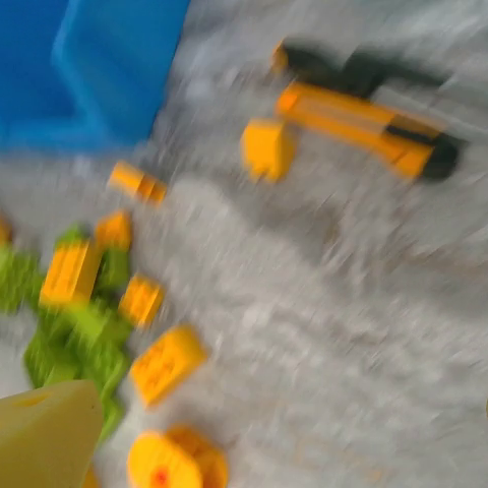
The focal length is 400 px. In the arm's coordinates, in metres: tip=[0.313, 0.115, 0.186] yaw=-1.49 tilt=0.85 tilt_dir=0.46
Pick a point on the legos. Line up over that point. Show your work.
Legos: at (168, 360)
Spot straight below the gripper: (403, 384)
Gap right in the image ≈ -0.163 m
Gap up in the image ≈ 0.018 m
Image right, in the arm's axes = (cos(yaw), sin(yaw)) = (cos(-1.49), sin(-1.49)) = (0.081, -0.997)
Image up, in the arm's axes = (-sin(yaw), cos(yaw)) = (0.997, 0.081)
Move = gap right · image right + gap up · image up = -0.163 · (0.081, -0.997) + 0.018 · (0.997, 0.081) = (0.005, 0.164) m
Goal = tip + move = (0.313, 0.115) + (0.005, 0.164) = (0.318, 0.279) m
Distance to move = √(0.005² + 0.164²) = 0.164 m
Lined up already (within 0.02 m)? 0.164 ≥ 0.02, so no
